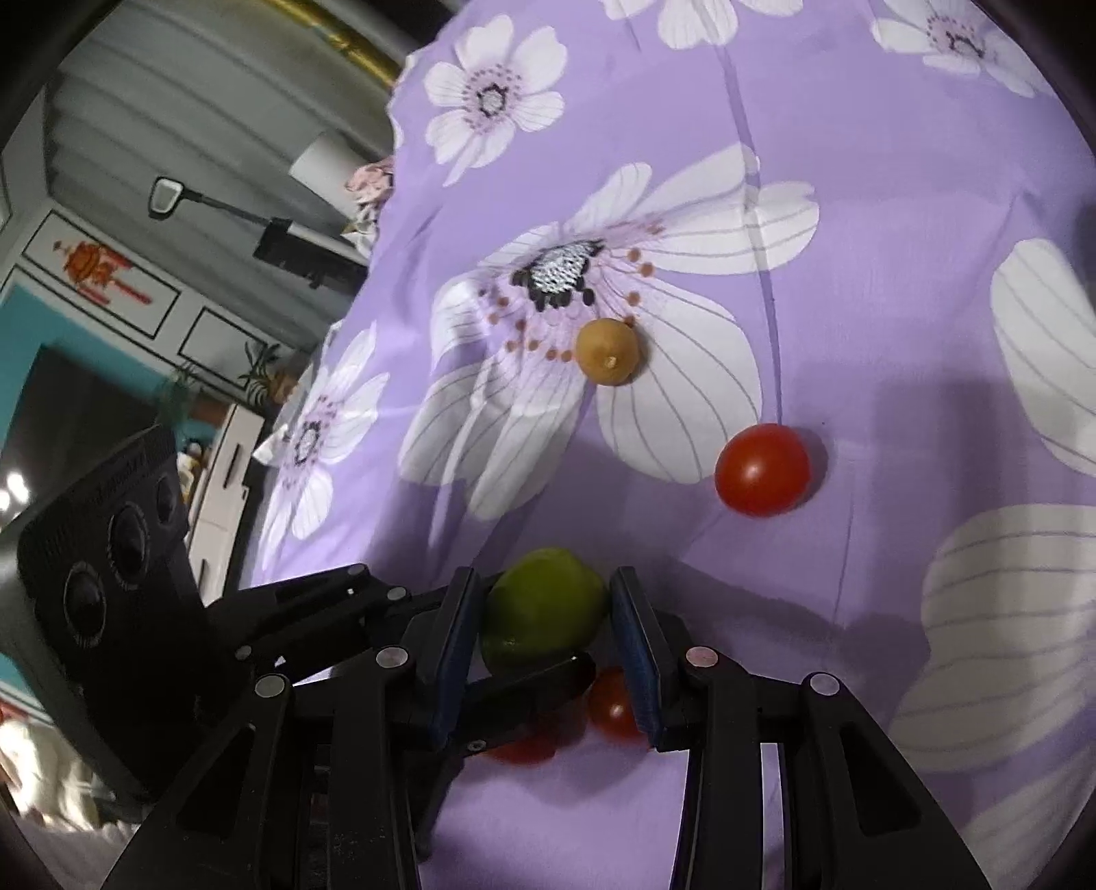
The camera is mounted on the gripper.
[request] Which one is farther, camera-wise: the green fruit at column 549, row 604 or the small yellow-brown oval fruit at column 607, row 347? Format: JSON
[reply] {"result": "small yellow-brown oval fruit"}
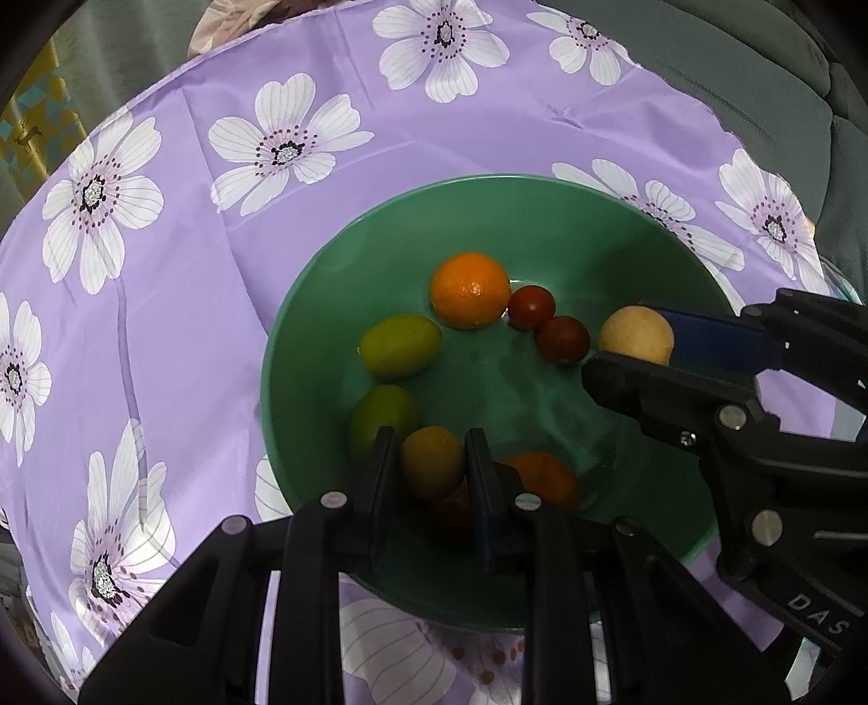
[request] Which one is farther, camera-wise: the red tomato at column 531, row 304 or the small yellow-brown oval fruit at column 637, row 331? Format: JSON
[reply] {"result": "red tomato"}
